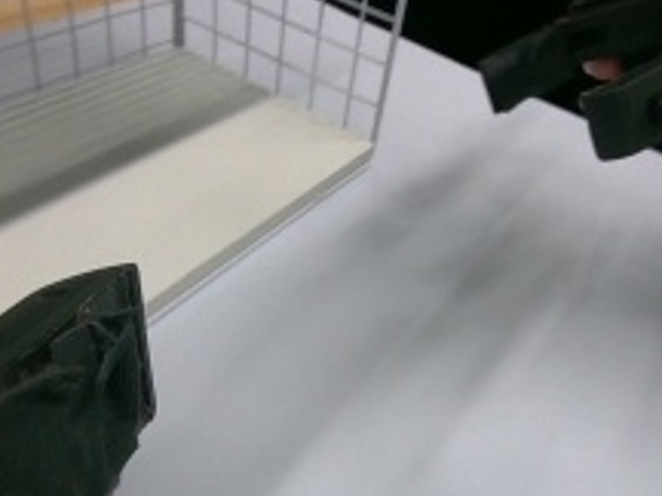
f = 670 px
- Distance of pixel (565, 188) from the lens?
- around 42.6 centimeters
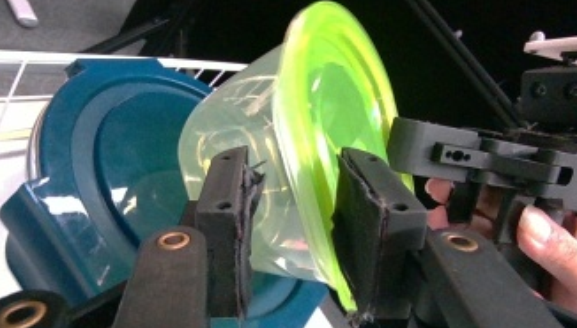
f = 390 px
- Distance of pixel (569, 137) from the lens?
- around 22.3 centimeters
